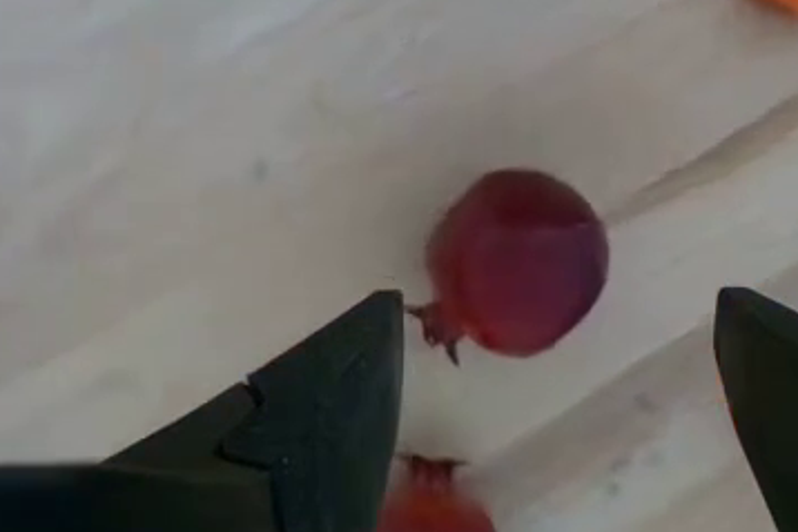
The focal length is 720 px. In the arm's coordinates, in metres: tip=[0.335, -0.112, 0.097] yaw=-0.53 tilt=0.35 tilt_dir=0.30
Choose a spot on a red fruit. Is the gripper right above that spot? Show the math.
Red fruit: at (520, 237)
Spot straight below the gripper: (461, 238)
Offset right in the image ≈ 0.014 m
Offset up in the image ≈ 0.001 m
Image right, in the arm's axes = (cos(yaw), sin(yaw)) = (cos(-0.53), sin(-0.53)) = (0.863, -0.506)
Image up, in the arm's axes = (-sin(yaw), cos(yaw)) = (0.506, 0.863)
Move = offset right × image right + offset up × image up = 0.014 × (0.863, -0.506) + 0.001 × (0.506, 0.863) = (0.013, -0.006) m
Goal = tip + move = (0.335, -0.112) + (0.013, -0.006) = (0.348, -0.118) m
Distance to move = √(0.013² + (-0.006)²) = 0.014 m
Lined up (within 0.02 m)? 0.014 < 0.02, so yes
